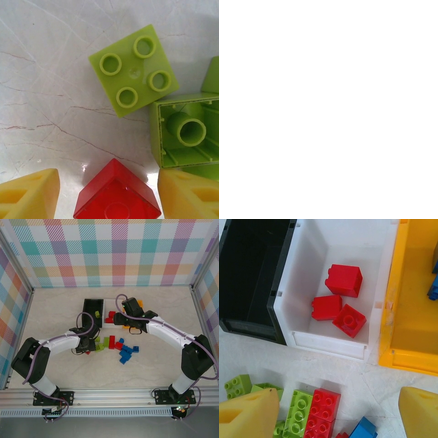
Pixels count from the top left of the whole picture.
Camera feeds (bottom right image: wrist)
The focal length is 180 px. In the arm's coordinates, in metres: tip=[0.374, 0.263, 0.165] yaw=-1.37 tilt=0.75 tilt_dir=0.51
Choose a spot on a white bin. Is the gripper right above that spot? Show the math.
White bin: at (329, 343)
Spot straight below the gripper: (370, 383)
Error right in the picture ~ -0.041 m
Error up in the picture ~ 0.048 m
Picture right, in the arm's axes = (cos(yaw), sin(yaw)) = (cos(-1.37), sin(-1.37)) = (0.199, -0.980)
Picture up, in the arm's axes = (-sin(yaw), cos(yaw)) = (0.980, 0.199)
Move = error right * picture right + error up * picture up = -0.041 * (0.199, -0.980) + 0.048 * (0.980, 0.199) = (0.039, 0.050) m
Target = tip + move = (0.374, 0.263) + (0.039, 0.050) = (0.413, 0.313) m
Length of the move = sqrt(0.039**2 + 0.050**2) = 0.063 m
Lined up (within 0.02 m)? 0.063 >= 0.02, so no
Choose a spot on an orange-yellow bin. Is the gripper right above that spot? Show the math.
Orange-yellow bin: at (419, 324)
Spot straight below the gripper: (370, 383)
Error right in the picture ~ 0.067 m
Error up in the picture ~ 0.071 m
Picture right, in the arm's axes = (cos(yaw), sin(yaw)) = (cos(-1.37), sin(-1.37)) = (0.199, -0.980)
Picture up, in the arm's axes = (-sin(yaw), cos(yaw)) = (0.980, 0.199)
Move = error right * picture right + error up * picture up = 0.067 * (0.199, -0.980) + 0.071 * (0.980, 0.199) = (0.083, -0.052) m
Target = tip + move = (0.374, 0.263) + (0.083, -0.052) = (0.457, 0.211) m
Length of the move = sqrt(0.083**2 + (-0.052)**2) = 0.098 m
Lined up (within 0.02 m)? 0.098 >= 0.02, so no
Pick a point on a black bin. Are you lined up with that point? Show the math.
Black bin: at (248, 278)
Spot straight below the gripper: (370, 383)
Error right in the picture ~ -0.189 m
Error up in the picture ~ 0.169 m
Picture right, in the arm's axes = (cos(yaw), sin(yaw)) = (cos(-1.37), sin(-1.37)) = (0.199, -0.980)
Picture up, in the arm's axes = (-sin(yaw), cos(yaw)) = (0.980, 0.199)
Move = error right * picture right + error up * picture up = -0.189 * (0.199, -0.980) + 0.169 * (0.980, 0.199) = (0.128, 0.219) m
Target = tip + move = (0.374, 0.263) + (0.128, 0.219) = (0.502, 0.482) m
Length of the move = sqrt(0.128**2 + 0.219**2) = 0.254 m
Lined up (within 0.02 m)? 0.254 >= 0.02, so no
